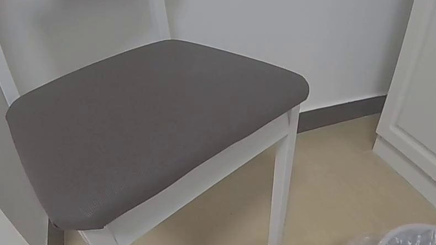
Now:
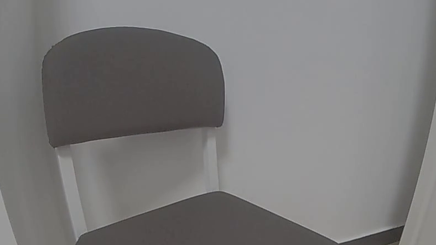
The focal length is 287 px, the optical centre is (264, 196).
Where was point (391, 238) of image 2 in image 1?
[376, 107]
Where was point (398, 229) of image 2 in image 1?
[383, 95]
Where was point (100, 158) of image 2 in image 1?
[34, 21]
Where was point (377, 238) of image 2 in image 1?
[361, 106]
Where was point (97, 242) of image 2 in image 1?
[29, 104]
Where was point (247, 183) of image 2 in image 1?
[208, 37]
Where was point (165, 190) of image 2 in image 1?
[113, 50]
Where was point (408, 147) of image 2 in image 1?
[396, 6]
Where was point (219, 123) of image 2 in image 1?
out of view
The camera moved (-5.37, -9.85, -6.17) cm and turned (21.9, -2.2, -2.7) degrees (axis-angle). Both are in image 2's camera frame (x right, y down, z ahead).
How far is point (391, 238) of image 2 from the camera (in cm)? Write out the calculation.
Same point in image 1: (376, 107)
Lens distortion: too large to triangulate
Depth ≈ 132.5 cm
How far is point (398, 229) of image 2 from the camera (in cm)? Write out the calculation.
Same point in image 1: (383, 95)
Lens distortion: too large to triangulate
Depth ≈ 132.5 cm
